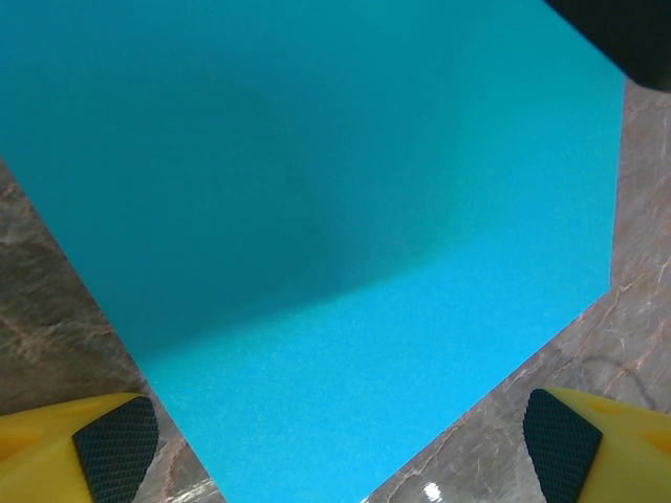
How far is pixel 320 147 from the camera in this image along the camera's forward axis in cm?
9.6

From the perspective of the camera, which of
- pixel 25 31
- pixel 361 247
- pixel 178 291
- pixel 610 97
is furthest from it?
pixel 610 97

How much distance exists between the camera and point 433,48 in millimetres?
105

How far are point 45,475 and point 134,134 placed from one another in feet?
0.19

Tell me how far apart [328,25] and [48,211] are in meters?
0.07

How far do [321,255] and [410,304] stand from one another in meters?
0.04

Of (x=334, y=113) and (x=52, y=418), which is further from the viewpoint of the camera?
(x=334, y=113)

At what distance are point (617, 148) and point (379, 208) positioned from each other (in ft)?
0.40

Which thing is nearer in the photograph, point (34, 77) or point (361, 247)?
point (34, 77)

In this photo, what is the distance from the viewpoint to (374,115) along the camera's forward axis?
0.332 ft

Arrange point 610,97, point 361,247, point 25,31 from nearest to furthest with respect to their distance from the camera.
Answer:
point 25,31 < point 361,247 < point 610,97

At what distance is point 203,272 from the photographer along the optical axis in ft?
0.29

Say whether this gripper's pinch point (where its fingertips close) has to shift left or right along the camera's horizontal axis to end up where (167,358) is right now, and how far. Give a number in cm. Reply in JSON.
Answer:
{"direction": "left", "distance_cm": 3.7}

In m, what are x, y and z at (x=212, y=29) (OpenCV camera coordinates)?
(-0.022, -0.042, 0.077)

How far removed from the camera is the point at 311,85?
0.09m

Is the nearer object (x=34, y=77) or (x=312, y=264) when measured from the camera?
(x=34, y=77)

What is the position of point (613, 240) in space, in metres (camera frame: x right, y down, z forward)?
(0.131, -0.006, 0.190)

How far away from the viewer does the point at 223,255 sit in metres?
0.09

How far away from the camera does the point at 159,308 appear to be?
86 millimetres

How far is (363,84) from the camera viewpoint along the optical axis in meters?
0.10

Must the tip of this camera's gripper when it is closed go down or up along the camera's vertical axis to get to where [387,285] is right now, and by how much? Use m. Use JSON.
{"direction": "up", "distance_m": 0.025}

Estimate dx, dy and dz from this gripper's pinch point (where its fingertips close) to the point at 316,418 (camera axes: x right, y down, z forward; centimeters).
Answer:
(-0.5, 1.4, 2.6)

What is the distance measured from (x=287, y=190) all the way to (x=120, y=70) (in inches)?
1.56

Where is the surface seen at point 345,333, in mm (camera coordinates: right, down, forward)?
(4, 23, 117)

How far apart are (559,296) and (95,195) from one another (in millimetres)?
176

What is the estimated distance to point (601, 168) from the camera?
165 mm

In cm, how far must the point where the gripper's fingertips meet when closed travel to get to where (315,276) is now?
3.1
